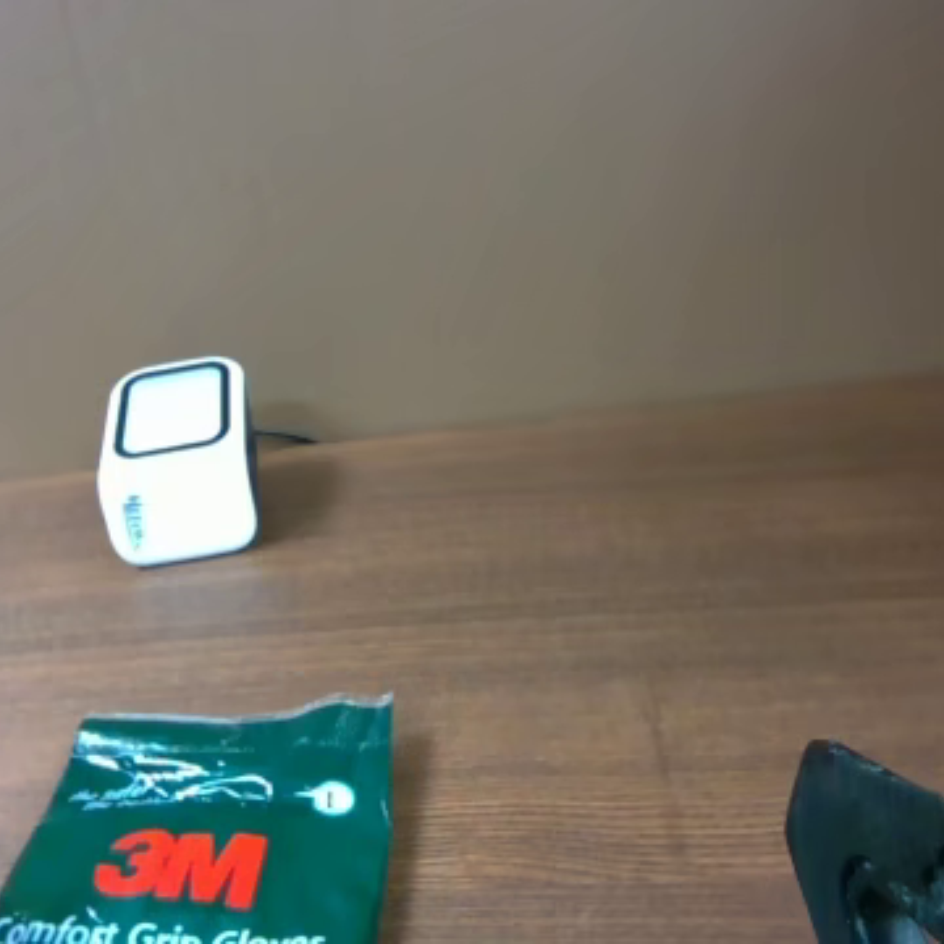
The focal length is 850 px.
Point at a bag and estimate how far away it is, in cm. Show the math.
Position in the image: (216, 829)
Opposite edges: (43, 820), (389, 820)
Apparent size = 389 - 43 = 346 px
Actual size ≈ 13.2 cm
Depth = focal length * actual size / apparent size = 850 * 13.2 / 346 = 32.4 cm
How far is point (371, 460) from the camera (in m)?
0.603
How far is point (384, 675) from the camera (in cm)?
39.6
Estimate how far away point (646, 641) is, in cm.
38.8
